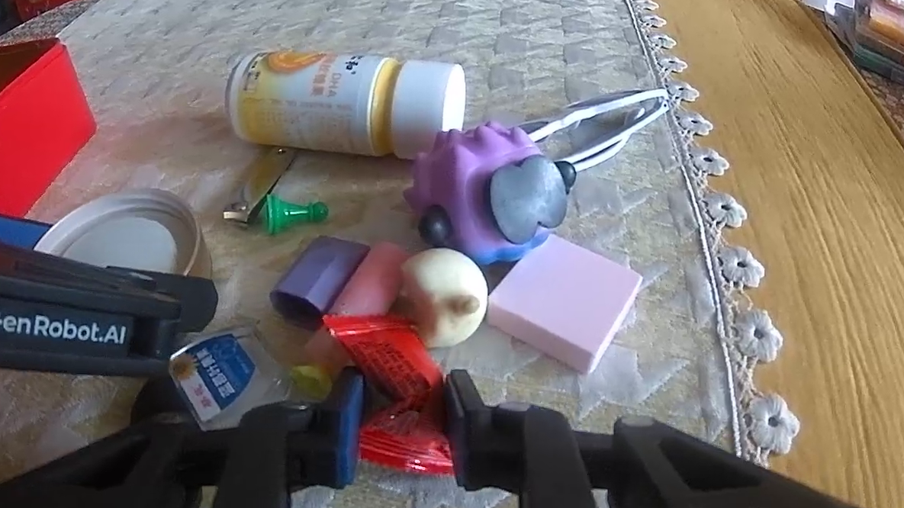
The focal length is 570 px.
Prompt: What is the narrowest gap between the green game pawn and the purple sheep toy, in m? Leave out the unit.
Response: 0.04

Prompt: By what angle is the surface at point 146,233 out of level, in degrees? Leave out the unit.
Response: 11

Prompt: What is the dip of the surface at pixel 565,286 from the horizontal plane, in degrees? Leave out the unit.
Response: 2

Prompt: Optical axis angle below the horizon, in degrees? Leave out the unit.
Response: 47

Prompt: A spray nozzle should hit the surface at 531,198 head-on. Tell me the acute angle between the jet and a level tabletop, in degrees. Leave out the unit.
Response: 39

